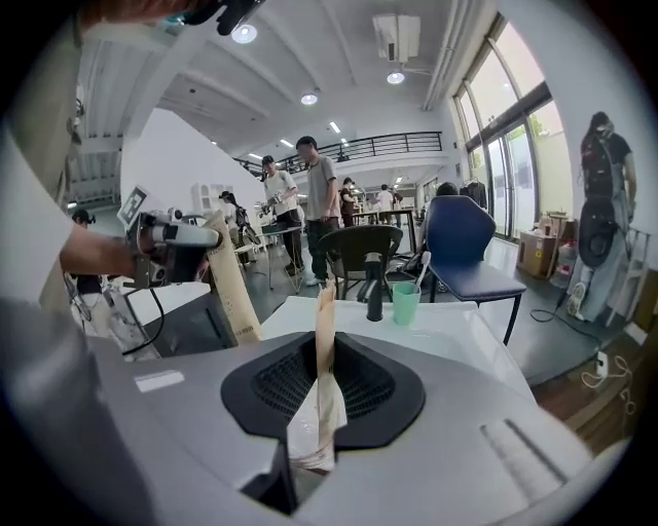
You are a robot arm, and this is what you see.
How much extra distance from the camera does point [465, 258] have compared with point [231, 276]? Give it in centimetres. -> 54.5 centimetres
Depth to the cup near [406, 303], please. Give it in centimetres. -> 33.1 centimetres
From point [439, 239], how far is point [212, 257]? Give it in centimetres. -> 96.9 centimetres
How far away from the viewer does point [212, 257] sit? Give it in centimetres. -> 19.0 centimetres
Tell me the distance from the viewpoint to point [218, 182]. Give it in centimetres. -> 291.7 centimetres
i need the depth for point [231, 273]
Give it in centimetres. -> 19.4 centimetres
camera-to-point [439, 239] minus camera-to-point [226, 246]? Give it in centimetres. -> 56.7 centimetres
